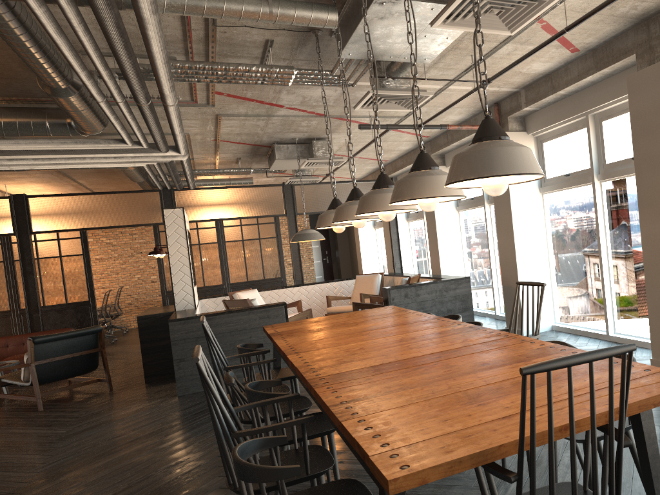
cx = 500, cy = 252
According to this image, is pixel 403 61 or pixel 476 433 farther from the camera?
pixel 403 61

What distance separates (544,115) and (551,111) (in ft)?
0.54

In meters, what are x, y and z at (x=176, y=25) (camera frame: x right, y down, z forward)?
(-2.33, -1.64, 3.85)

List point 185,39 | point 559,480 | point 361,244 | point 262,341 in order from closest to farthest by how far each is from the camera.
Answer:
point 559,480 < point 185,39 < point 262,341 < point 361,244

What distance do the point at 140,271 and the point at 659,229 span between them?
13.1m

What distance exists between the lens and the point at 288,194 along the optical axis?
401 inches

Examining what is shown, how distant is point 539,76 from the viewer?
610cm

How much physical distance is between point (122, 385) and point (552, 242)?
18.4 feet

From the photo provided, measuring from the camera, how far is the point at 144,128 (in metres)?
6.57

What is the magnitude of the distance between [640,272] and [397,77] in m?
3.18

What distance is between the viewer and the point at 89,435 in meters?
4.64

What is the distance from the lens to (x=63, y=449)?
4335 millimetres

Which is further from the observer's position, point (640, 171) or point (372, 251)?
point (372, 251)

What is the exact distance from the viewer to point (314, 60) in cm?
486

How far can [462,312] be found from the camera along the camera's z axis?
7.28 meters

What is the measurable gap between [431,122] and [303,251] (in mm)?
8411

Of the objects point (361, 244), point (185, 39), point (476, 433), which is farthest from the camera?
point (361, 244)

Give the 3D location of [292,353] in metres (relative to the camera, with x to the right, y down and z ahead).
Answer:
(-1.23, 0.60, 3.19)

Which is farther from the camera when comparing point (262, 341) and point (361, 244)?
point (361, 244)

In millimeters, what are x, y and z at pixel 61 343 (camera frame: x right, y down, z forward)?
(-4890, 1015, 5983)

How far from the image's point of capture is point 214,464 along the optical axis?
3.68m

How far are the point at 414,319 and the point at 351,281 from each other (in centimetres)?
629

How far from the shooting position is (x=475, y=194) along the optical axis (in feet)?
29.9
